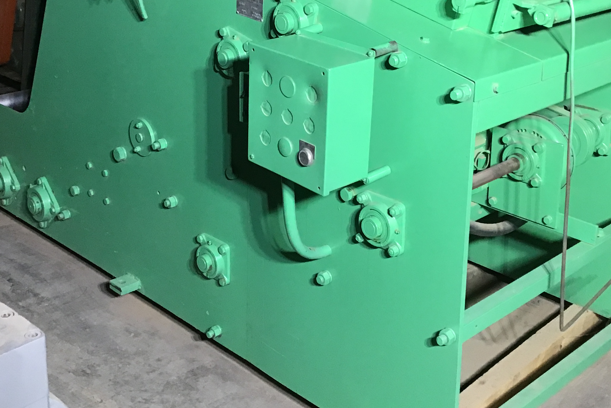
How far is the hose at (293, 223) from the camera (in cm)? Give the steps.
Edges: (281, 180), (326, 256)
True size ≈ 18.2 cm
Apparent size = √((326 − 281)² + (256 − 180)²) = 88 px
Focal length ≈ 870 px
Distance = focal length × true size ÷ apparent size = 870 × 18.2 ÷ 88 = 179.9 cm
